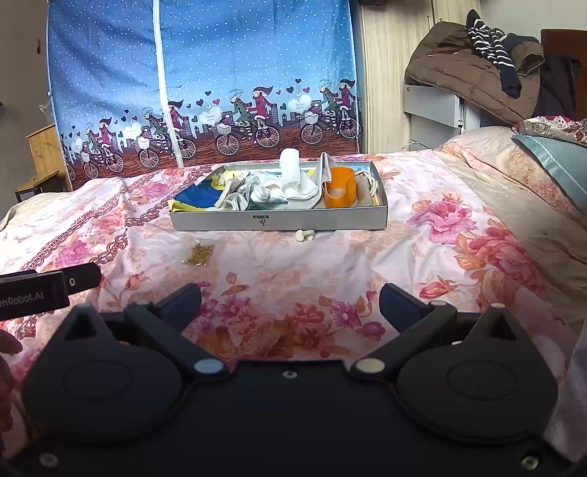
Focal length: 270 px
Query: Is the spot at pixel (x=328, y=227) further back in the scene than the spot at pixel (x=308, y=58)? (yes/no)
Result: No.
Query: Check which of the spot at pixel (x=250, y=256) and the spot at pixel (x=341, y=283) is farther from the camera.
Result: The spot at pixel (x=250, y=256).
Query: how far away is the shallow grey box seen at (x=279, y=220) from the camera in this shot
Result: 0.385 m.
